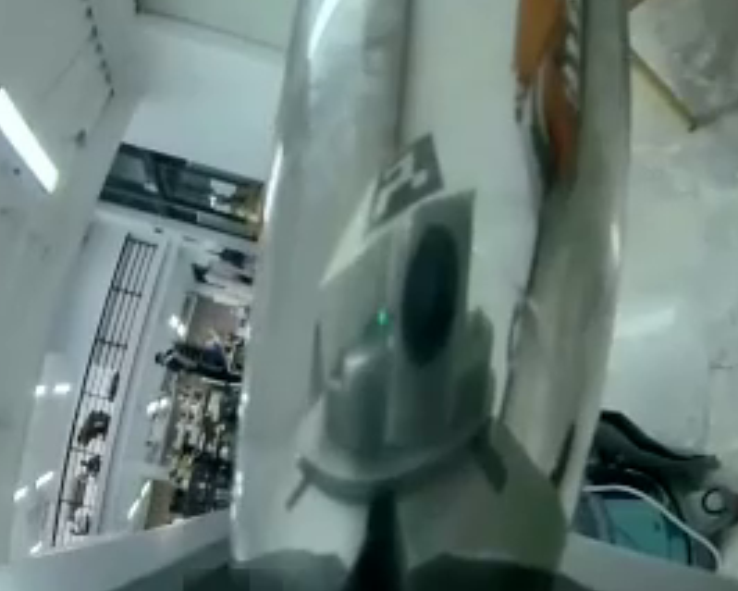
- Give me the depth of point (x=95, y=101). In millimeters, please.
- approx. 3589 mm
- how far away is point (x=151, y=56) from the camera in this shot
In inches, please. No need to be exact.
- approx. 141 in
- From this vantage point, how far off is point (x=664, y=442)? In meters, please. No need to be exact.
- approx. 0.74 m
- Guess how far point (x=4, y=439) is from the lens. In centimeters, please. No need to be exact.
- approx. 312 cm
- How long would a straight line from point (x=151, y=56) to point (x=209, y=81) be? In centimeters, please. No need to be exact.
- approx. 64 cm
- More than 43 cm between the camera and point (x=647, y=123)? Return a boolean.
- true
